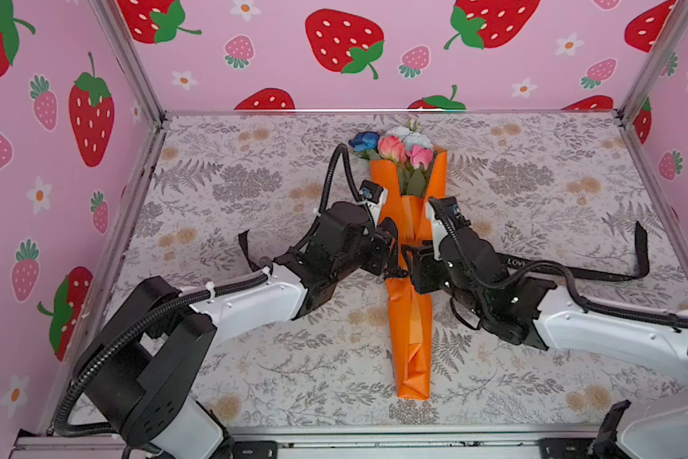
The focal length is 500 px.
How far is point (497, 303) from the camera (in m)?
0.655
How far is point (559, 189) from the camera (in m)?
1.102
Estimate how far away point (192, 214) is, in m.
1.056
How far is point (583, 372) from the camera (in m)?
0.846
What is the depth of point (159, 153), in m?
1.173
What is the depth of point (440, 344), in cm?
88.0
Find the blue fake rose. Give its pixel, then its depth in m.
(367, 139), 1.119 m
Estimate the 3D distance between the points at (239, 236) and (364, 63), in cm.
49.0
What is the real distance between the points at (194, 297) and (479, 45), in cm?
86.7
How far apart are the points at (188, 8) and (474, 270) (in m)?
0.813
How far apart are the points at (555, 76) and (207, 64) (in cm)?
83.6
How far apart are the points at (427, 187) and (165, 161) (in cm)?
60.8
